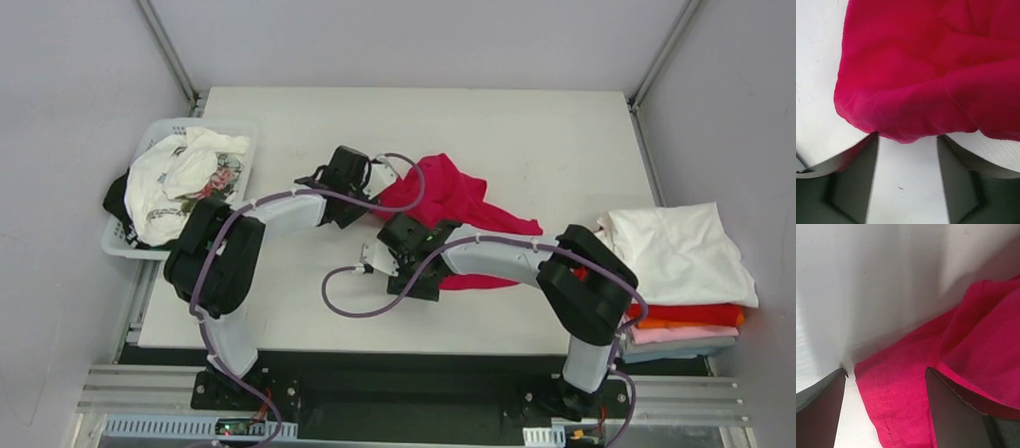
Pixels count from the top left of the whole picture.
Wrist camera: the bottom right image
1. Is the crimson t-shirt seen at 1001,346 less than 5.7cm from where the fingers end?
No.
